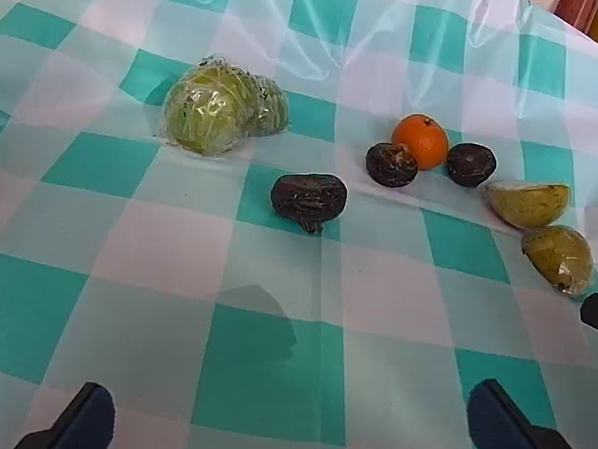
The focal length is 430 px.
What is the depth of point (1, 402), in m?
0.123
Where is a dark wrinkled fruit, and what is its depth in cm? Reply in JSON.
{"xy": [307, 201], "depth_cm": 21.1}
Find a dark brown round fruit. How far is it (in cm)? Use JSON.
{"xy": [471, 163], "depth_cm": 30.8}
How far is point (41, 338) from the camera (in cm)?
14.7
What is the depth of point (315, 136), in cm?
31.2
